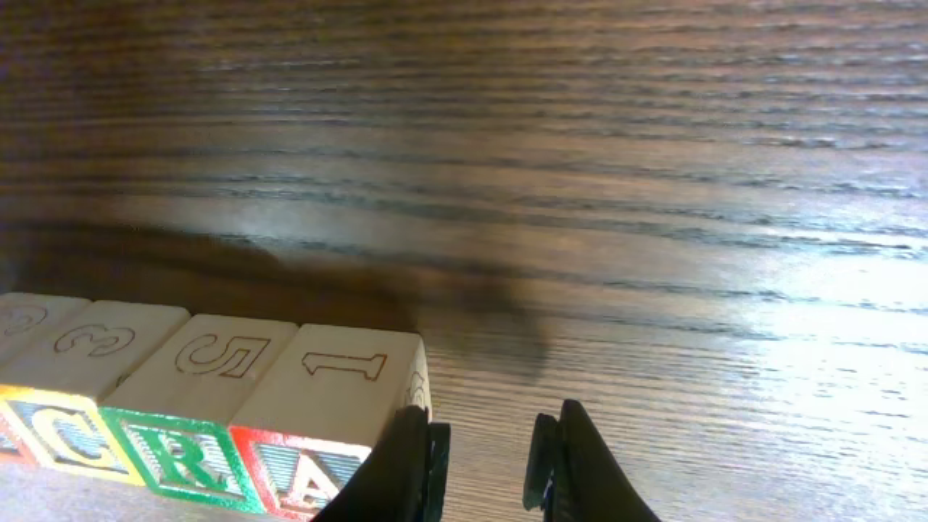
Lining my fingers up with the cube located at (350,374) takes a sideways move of 2.2 centimeters left.
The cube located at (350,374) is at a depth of 9.6 centimeters.
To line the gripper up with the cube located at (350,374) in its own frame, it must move 1.0 centimeters up.
